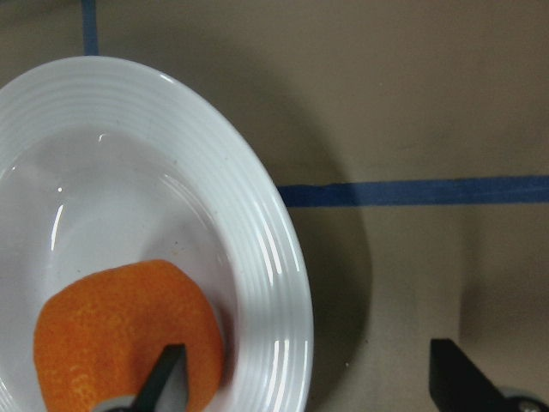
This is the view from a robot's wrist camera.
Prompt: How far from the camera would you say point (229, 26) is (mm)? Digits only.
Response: 183

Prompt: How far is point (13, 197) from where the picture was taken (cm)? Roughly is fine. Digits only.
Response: 21

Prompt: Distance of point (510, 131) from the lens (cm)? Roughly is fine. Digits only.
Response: 14

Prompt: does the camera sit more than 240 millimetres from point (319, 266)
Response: no

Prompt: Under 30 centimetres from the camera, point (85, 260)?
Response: yes

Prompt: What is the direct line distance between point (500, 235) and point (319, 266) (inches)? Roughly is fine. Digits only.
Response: 3

